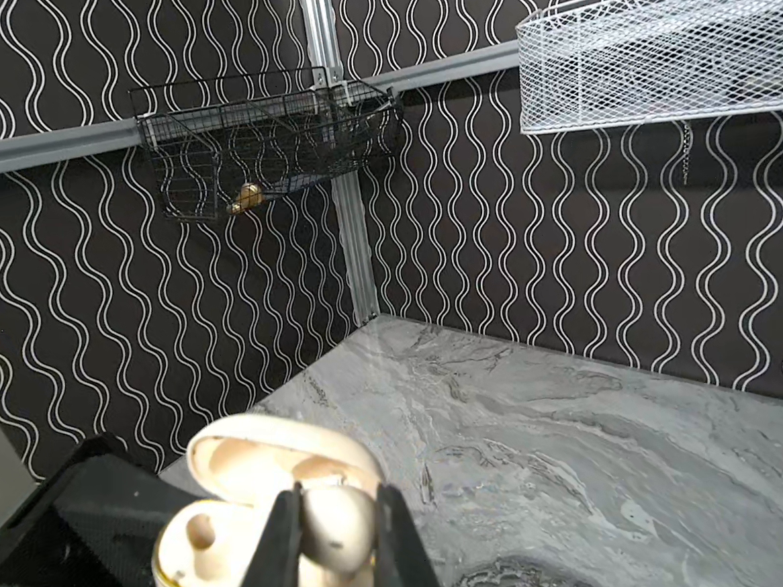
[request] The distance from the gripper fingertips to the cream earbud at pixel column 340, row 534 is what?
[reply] 8 mm
